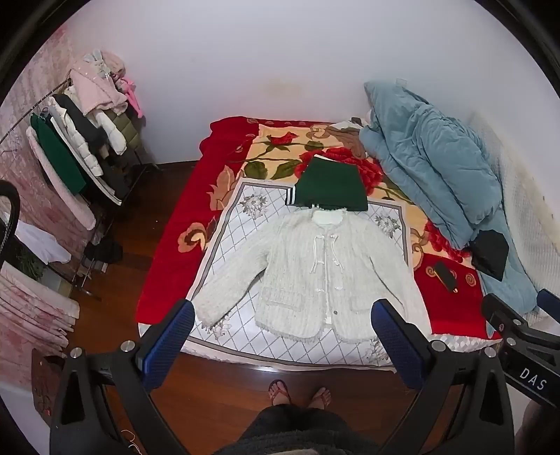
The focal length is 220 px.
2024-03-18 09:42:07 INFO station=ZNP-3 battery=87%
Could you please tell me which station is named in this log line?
The station named in the log line is ZNP-3.
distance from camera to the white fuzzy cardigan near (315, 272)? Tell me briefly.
0.774m or so.
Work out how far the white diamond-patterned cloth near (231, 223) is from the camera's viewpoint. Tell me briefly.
Roughly 0.905m from the viewpoint.
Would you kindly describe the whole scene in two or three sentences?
The view looks down at a white cardigan spread on a diamond-patterned cloth, with a folded dark green garment just above it and a red floral blanket underneath. Clothes hang on a rack to the left, and a puffy blue-grey bedding-like item lies to the right. A person's sandalled feet are at the bottom, between two dark gripper arms.
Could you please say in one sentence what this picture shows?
A white cardigan is laid out on a patterned cloth over a red floral blanket, seen from above in a room with clothes hanging on a rack.
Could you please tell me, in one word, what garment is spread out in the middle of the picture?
Cardigan
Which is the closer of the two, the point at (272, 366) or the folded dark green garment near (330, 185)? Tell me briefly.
The point at (272, 366) sits closer.
